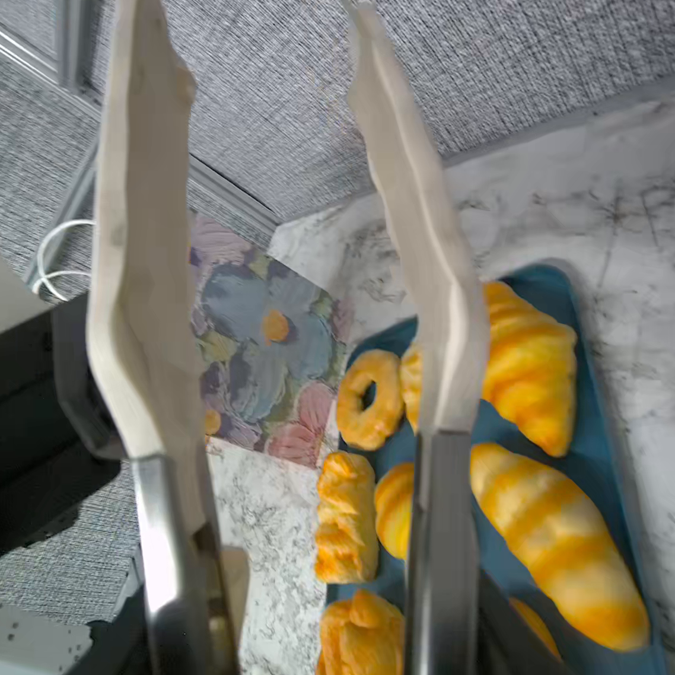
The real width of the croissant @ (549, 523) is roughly two inches.
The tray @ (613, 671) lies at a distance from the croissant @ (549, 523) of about three inches.
